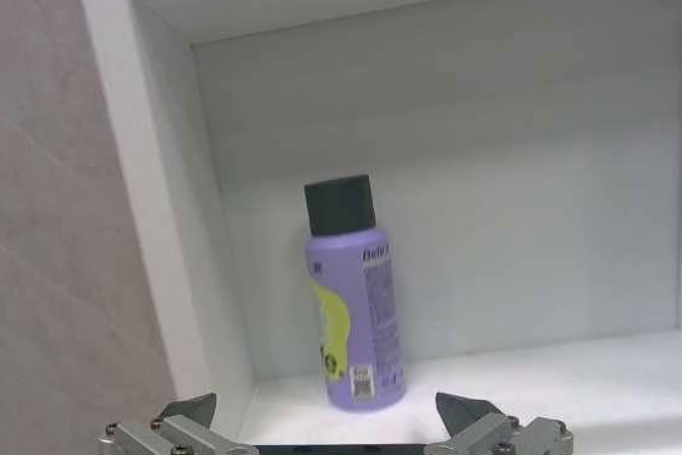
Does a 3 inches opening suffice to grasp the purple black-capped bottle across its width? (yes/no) yes
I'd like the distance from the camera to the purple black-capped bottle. Maybe 9.6 inches.
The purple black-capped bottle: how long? That's around 4.8 inches.
